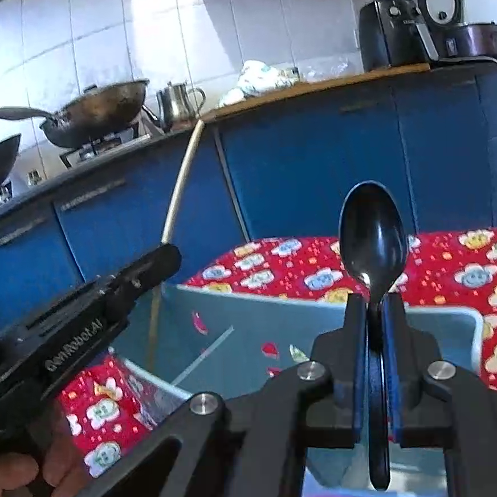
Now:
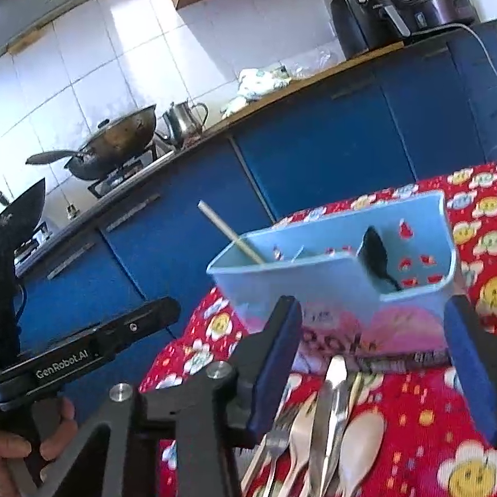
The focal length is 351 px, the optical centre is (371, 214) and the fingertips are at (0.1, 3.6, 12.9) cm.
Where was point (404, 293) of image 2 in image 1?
[374, 494]
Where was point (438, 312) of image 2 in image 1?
out of view
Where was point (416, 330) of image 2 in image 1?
out of view
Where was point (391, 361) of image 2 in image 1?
out of view
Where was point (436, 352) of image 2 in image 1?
out of view
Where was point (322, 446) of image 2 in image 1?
out of view
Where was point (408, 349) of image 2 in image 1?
out of view
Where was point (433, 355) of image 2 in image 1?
out of view
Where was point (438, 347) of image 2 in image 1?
out of view
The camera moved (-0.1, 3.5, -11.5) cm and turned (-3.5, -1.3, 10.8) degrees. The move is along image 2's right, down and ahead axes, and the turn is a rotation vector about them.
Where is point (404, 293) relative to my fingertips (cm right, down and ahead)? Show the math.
Match in image 1: (374, 494)
Lens distortion: too large to triangulate
Depth by eye: about 20.9 cm
Right of the camera = (x - centre x) * depth / focal length = (404 - 371) * 20.9 / 351 = 2.0 cm
Down from the camera = (y - centre y) * depth / focal length = (293 - 214) * 20.9 / 351 = 4.7 cm
Offset = (right, down, depth) - fingertips = (2.0, 4.7, 20.9) - (0.1, 3.6, 12.9) = (1.9, 1.1, 8.0) cm
Between the fingers? no
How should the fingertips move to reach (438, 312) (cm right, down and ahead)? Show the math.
Match in image 1: out of view, so can't triangulate
Depth by eye: about 21.0 cm
Right of the camera: about 4.1 cm
Down from the camera: about 6.1 cm
Offset = (right, down, depth) - fingertips = (4.1, 6.1, 21.0) - (0.1, 3.6, 12.9) = (4.0, 2.5, 8.1) cm
Between the fingers? no
